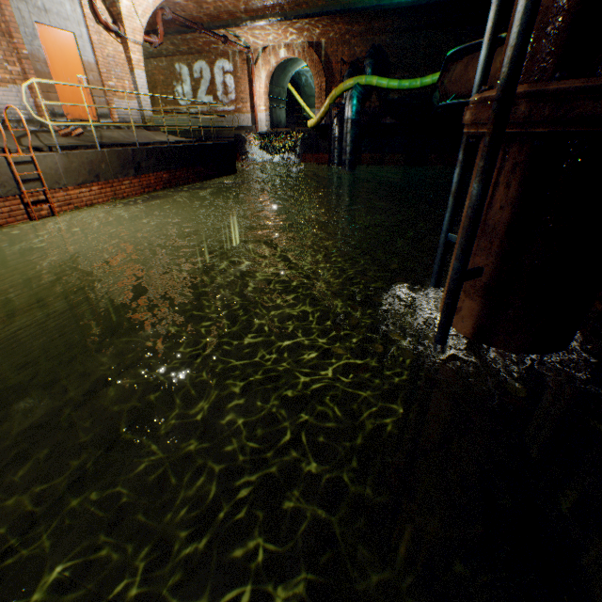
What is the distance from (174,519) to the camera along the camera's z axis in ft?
16.7

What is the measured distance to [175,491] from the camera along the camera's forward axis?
5.50m

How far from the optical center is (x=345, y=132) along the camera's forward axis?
12.9 metres

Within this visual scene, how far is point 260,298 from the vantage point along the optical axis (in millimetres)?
11484

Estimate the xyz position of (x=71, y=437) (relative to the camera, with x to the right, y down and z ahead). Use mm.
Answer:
(-4647, 2765, 6082)

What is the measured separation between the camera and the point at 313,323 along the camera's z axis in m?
10.3

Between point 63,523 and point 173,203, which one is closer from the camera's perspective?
point 63,523

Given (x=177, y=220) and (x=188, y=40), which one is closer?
(x=177, y=220)

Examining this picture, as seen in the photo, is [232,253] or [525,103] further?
[232,253]

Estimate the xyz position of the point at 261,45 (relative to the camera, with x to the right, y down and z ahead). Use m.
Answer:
(-2.20, -14.03, 16.53)

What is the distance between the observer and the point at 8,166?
5719 millimetres

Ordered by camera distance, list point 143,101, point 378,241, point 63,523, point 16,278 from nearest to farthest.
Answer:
point 63,523
point 16,278
point 143,101
point 378,241

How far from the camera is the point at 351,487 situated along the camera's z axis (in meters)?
5.34

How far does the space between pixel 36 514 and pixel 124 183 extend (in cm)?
743

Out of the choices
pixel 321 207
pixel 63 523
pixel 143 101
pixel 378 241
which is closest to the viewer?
pixel 63 523

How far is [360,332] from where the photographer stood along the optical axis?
8.63ft

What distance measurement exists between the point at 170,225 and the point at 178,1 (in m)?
9.04

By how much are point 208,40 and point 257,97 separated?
3.51 meters

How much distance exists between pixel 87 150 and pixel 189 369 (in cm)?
625

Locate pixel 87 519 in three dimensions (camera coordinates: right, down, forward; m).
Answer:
(-3.57, 3.65, 5.02)

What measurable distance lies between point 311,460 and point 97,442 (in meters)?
4.33

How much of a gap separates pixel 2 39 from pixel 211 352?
8980mm

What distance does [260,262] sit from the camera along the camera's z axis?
45.6ft
